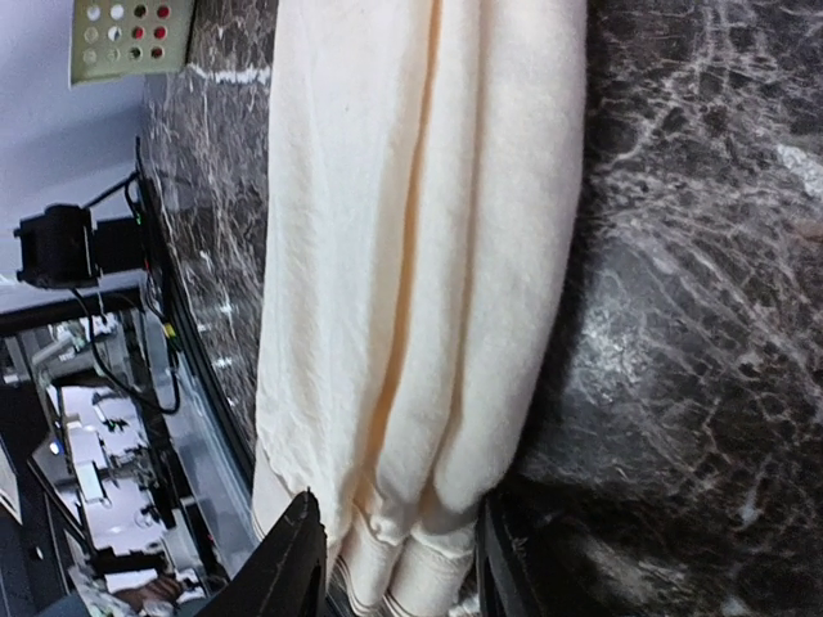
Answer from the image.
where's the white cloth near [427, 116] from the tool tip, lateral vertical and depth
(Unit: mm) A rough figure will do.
4 millimetres to the right, 87 millimetres up and 12 millimetres forward.
